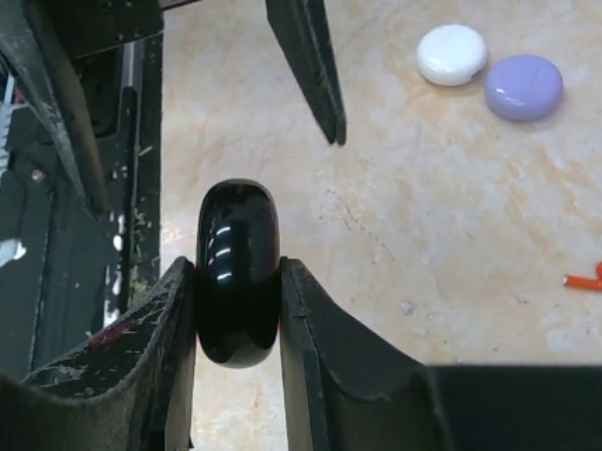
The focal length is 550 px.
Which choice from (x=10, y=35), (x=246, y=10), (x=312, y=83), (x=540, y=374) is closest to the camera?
(x=540, y=374)

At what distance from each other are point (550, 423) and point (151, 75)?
0.48 meters

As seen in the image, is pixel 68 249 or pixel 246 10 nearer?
pixel 68 249

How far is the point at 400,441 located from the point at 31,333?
15.47 inches

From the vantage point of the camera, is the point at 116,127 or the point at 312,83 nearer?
the point at 312,83

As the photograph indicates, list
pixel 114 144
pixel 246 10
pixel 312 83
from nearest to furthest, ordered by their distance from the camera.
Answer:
pixel 312 83 → pixel 114 144 → pixel 246 10

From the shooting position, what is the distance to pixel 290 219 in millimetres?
388

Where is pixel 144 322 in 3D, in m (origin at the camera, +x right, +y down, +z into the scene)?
(-0.028, 0.017, 0.097)

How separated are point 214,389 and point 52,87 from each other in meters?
0.25

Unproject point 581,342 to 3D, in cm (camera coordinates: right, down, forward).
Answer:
(15.8, 6.5, 32.6)

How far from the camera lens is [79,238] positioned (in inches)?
16.12

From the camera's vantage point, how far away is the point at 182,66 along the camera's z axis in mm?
462

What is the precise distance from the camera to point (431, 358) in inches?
13.24

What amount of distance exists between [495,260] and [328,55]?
23.1 centimetres

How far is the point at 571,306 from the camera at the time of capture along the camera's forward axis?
1.097ft

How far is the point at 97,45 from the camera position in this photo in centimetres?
19.7

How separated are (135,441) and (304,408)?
0.114ft

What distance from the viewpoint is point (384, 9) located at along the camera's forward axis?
0.45 meters

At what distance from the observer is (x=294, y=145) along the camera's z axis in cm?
41.1

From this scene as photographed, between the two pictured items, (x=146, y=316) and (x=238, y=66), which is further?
(x=238, y=66)

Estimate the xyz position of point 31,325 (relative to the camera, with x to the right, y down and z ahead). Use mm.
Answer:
(-193, 72, 384)

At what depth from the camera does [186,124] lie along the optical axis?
0.44m

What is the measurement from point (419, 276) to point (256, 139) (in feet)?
0.52
